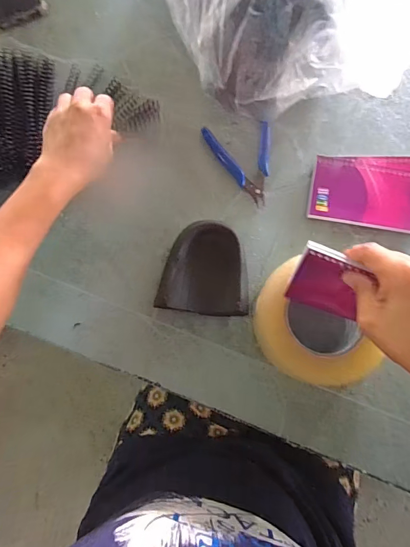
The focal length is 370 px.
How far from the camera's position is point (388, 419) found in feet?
1.29

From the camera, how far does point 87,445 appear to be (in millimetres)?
1269

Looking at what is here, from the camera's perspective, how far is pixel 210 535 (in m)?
0.29

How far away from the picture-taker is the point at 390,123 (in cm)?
47.0

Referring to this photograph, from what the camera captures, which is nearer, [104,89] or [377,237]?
[377,237]

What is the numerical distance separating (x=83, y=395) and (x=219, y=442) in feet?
3.10

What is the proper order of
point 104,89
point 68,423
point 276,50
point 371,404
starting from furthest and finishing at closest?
point 68,423 > point 104,89 > point 276,50 > point 371,404

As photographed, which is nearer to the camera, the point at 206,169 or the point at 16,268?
the point at 16,268

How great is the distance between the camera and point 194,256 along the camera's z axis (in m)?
0.41

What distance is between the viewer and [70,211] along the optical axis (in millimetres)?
450

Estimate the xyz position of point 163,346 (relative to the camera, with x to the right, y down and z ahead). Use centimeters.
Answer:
(-4.6, 8.2, 41.6)

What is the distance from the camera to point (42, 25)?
0.52m

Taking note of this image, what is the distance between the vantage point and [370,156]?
453 mm

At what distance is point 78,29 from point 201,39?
18.3cm

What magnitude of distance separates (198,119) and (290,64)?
0.13m

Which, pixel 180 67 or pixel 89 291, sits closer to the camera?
pixel 89 291

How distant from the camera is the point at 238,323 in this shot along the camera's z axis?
0.42m

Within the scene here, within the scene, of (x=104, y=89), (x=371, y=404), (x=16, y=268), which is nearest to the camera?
(x=16, y=268)

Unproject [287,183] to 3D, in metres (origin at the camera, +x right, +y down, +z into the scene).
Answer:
(0.101, -0.110, 0.452)

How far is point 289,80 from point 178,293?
0.27 m

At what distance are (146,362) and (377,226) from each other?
0.30 meters

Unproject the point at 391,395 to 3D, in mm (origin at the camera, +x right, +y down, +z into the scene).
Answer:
(198, 130, 394)

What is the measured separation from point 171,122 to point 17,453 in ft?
4.07
